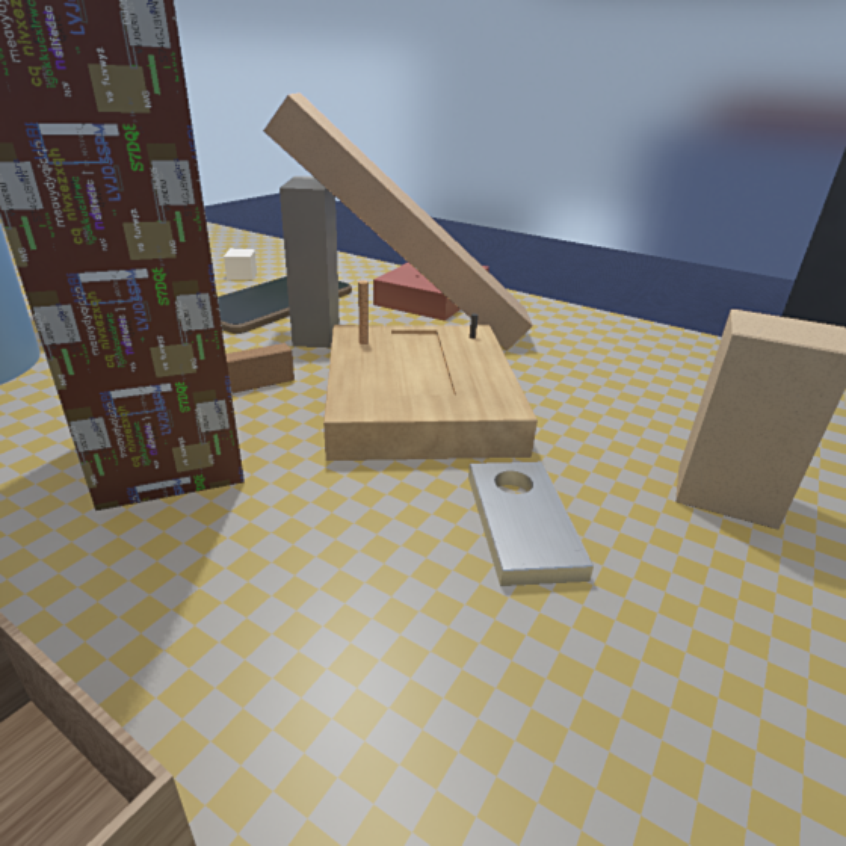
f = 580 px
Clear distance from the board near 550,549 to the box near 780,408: 6.6 cm
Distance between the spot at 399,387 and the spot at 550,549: 14.7 cm
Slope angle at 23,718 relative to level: 1 degree
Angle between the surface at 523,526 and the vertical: 90 degrees
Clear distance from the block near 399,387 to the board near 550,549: 1.8 cm
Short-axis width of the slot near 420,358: 3.5 cm
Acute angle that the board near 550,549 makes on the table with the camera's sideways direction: 84 degrees
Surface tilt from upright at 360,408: 90 degrees
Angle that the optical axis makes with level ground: 31 degrees
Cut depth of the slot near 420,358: 0.3 cm
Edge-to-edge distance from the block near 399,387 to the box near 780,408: 8.0 cm
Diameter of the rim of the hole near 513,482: 2.0 cm
